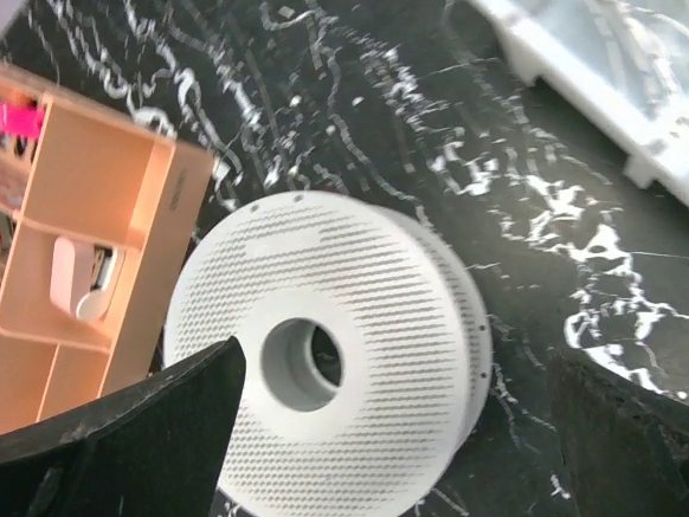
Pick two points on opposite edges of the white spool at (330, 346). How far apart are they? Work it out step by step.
Actual span: about 19.1 cm
Endpoints: (266, 198), (402, 512)
Apparent span = sqrt((402 - 266)^2 + (512 - 198)^2) = 342 px
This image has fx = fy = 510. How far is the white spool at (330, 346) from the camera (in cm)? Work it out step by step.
Depth = focal length * actual span / apparent span = 510 * 19.1 / 342 = 28.5 cm
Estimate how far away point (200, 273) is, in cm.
31.5
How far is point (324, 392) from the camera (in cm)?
35.4
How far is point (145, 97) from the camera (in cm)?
41.0
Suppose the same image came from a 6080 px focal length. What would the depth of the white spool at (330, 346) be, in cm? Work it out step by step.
Depth = focal length * actual span / apparent span = 6080 * 19.1 / 342 = 339.6 cm
